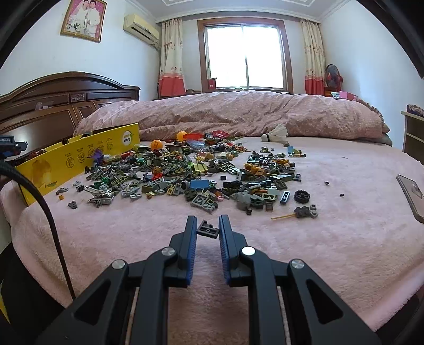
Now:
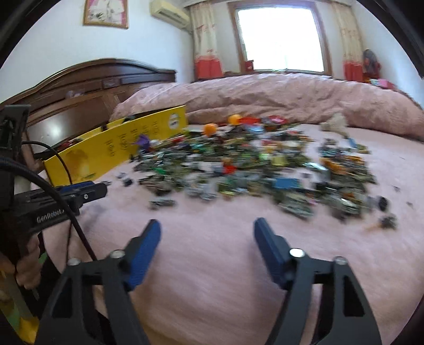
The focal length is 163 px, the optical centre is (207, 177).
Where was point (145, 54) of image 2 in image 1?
[112, 69]
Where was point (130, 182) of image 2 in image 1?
[82, 188]
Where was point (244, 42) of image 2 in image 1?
[209, 60]
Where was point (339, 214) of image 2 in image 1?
[244, 206]
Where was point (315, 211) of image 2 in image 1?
[222, 205]
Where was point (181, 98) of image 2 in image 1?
[138, 116]
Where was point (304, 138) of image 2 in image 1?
[240, 148]
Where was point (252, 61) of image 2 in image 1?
[214, 79]
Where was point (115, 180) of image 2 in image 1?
[71, 187]
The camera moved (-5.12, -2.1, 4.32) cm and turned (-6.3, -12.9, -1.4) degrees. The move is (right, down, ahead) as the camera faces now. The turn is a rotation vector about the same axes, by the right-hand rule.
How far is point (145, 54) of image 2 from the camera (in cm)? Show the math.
Match in image 1: (112, 69)
Lens distortion: too large to triangulate
Estimated depth ≈ 132.7 cm
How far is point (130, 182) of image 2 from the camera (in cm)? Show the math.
Match in image 1: (82, 188)
Lens distortion: too large to triangulate
Estimated depth ≈ 23.9 cm
